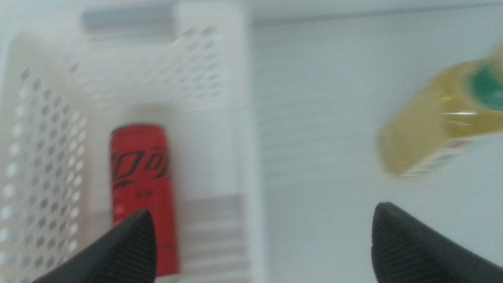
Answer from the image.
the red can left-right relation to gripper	left
